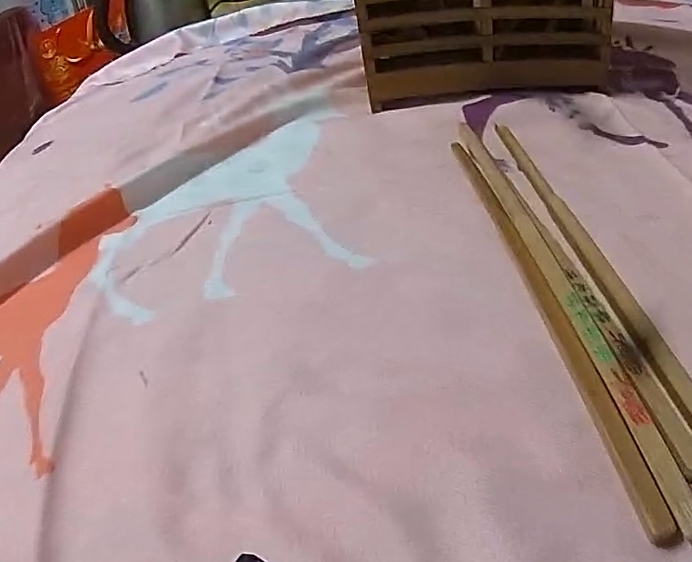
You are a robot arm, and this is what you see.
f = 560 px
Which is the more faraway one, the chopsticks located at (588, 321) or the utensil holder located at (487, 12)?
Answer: The utensil holder is further away.
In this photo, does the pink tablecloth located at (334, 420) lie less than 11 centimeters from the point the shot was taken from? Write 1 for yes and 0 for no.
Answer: 0
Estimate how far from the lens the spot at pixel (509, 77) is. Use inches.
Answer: It's roughly 12.0 inches from the lens.
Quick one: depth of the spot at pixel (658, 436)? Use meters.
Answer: Somewhere near 0.115 meters.
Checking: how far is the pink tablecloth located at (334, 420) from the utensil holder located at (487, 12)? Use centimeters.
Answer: I get 24.4 centimeters.
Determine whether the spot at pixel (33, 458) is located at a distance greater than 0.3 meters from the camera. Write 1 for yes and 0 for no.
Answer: 0
